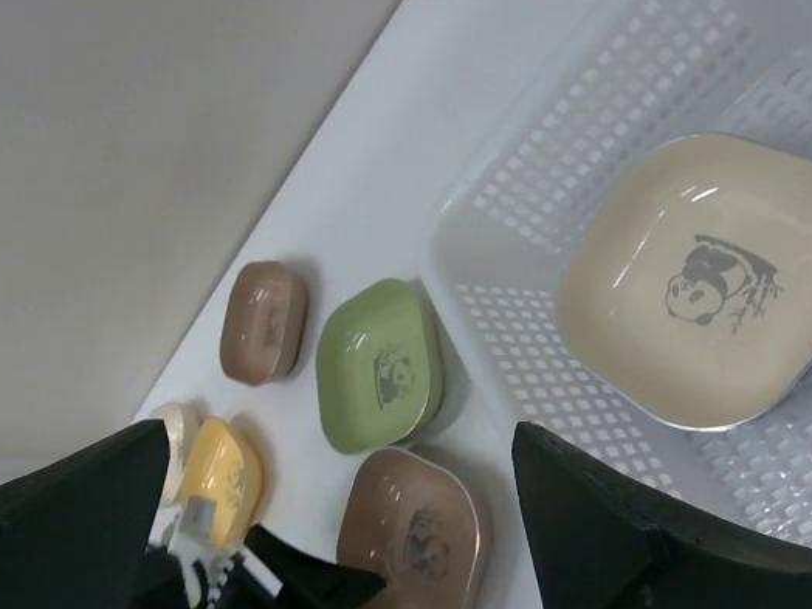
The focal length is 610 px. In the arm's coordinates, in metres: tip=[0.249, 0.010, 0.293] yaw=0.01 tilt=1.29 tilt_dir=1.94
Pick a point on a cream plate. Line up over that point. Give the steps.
Cream plate: pixel (688, 295)
Spot straight below the gripper: (765, 479)
Offset right in the picture ≈ -0.022 m
Offset up in the picture ≈ 0.107 m
Picture right, in the arm's axes = (cos(yaw), sin(yaw)) = (cos(0.01), sin(0.01)) = (1.000, 0.010)
Picture up, in the arm's axes = (-sin(yaw), cos(yaw)) = (-0.010, 1.000)
Move = offset right × picture right + offset up × picture up = -0.022 × (1.000, 0.010) + 0.107 × (-0.010, 1.000) = (-0.023, 0.107) m
New position = tip + move = (0.249, 0.010) + (-0.023, 0.107) = (0.226, 0.117) m
Length of the move = √((-0.023)² + 0.107²) = 0.109 m
Lined up before the move (within 0.02 m)? 0.109 ≥ 0.02, so no
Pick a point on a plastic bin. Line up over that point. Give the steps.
Plastic bin: pixel (510, 225)
Spot straight below the gripper: (765, 479)
Offset right in the picture ≈ -0.103 m
Offset up in the picture ≈ 0.166 m
Picture right, in the arm's axes = (cos(yaw), sin(yaw)) = (cos(0.01), sin(0.01)) = (1.000, 0.010)
Picture up, in the arm's axes = (-sin(yaw), cos(yaw)) = (-0.010, 1.000)
Move = offset right × picture right + offset up × picture up = -0.103 × (1.000, 0.010) + 0.166 × (-0.010, 1.000) = (-0.105, 0.165) m
New position = tip + move = (0.249, 0.010) + (-0.105, 0.165) = (0.144, 0.175) m
Length of the move = √((-0.105)² + 0.165²) = 0.196 m
Lined up before the move (within 0.02 m)? 0.196 ≥ 0.02, so no
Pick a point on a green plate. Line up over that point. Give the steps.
Green plate: pixel (383, 364)
Spot straight below the gripper: (765, 479)
Offset right in the picture ≈ -0.296 m
Offset up in the picture ≈ 0.117 m
Picture right, in the arm's axes = (cos(yaw), sin(yaw)) = (cos(0.01), sin(0.01)) = (1.000, 0.010)
Picture up, in the arm's axes = (-sin(yaw), cos(yaw)) = (-0.010, 1.000)
Move = offset right × picture right + offset up × picture up = -0.296 × (1.000, 0.010) + 0.117 × (-0.010, 1.000) = (-0.297, 0.114) m
New position = tip + move = (0.249, 0.010) + (-0.297, 0.114) = (-0.048, 0.124) m
Length of the move = √((-0.297)² + 0.114²) = 0.318 m
Lined up before the move (within 0.02 m)? 0.318 ≥ 0.02, so no
